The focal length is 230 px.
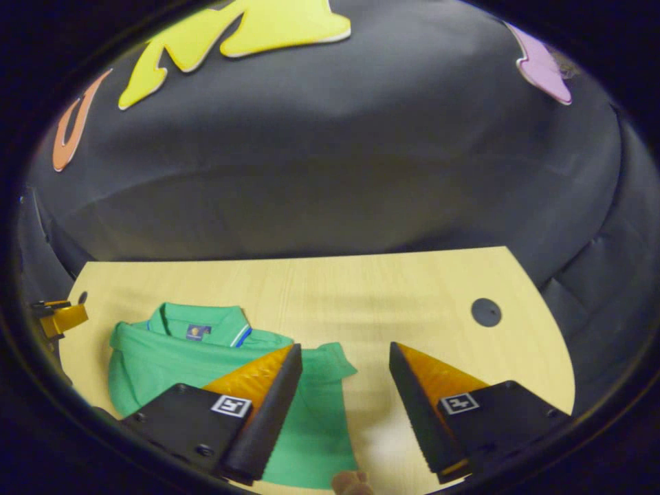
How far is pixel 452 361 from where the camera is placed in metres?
0.202

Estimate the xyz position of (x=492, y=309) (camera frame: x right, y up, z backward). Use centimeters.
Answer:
(23.9, -10.3, -24.9)

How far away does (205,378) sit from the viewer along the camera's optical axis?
19.1 centimetres

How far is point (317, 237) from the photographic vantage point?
1.101 ft

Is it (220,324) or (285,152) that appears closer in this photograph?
(285,152)

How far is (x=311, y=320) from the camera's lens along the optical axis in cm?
26.9

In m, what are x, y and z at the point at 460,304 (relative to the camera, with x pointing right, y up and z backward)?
(0.186, -0.092, -0.266)

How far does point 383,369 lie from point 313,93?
35.0 centimetres

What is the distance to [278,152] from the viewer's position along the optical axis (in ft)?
0.757

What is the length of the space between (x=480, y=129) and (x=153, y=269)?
2.027ft

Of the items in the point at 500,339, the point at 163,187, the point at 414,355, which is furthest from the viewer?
the point at 163,187

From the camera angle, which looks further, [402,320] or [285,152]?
[402,320]

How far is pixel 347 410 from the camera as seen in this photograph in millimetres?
171

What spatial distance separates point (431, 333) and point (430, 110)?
0.306 metres

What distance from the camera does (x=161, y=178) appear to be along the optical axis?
0.238 meters

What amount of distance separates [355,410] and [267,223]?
29.6 centimetres

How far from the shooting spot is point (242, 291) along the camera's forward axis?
0.310m

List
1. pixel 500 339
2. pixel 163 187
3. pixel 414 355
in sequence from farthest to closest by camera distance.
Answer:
pixel 163 187 > pixel 500 339 > pixel 414 355

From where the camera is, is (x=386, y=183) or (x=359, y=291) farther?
(x=359, y=291)

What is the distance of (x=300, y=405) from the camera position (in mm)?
177

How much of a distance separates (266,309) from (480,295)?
31.7cm

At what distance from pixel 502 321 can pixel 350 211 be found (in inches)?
11.50

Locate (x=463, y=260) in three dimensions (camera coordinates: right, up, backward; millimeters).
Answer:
(231, -24, -333)
